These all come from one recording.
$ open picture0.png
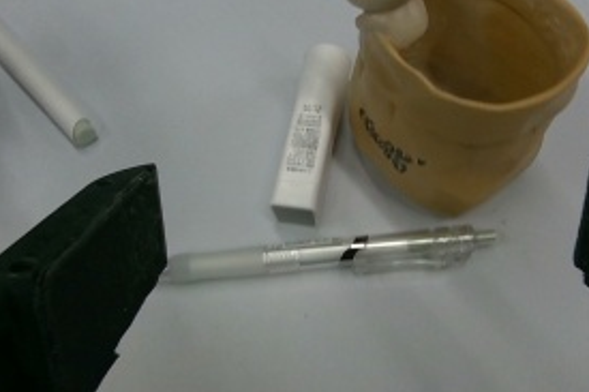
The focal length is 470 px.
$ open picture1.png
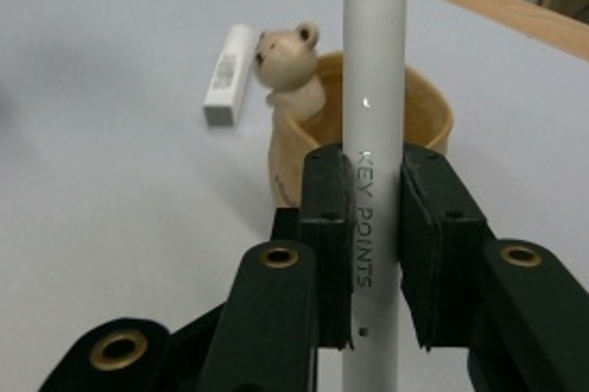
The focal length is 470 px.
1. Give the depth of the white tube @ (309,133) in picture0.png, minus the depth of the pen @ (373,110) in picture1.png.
11.3 cm
